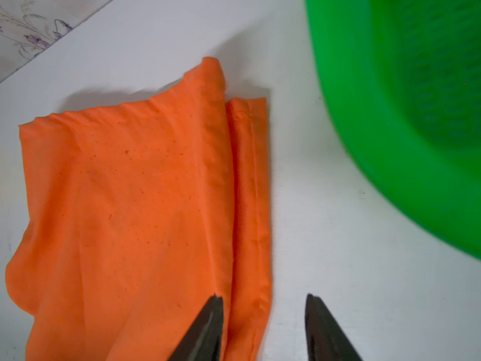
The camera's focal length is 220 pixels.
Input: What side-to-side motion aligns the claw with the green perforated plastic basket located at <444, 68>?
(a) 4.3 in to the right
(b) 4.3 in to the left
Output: (a)
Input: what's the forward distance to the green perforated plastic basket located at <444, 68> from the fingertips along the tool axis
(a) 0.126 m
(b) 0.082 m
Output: (b)
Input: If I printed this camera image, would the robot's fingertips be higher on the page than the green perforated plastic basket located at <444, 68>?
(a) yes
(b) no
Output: (b)
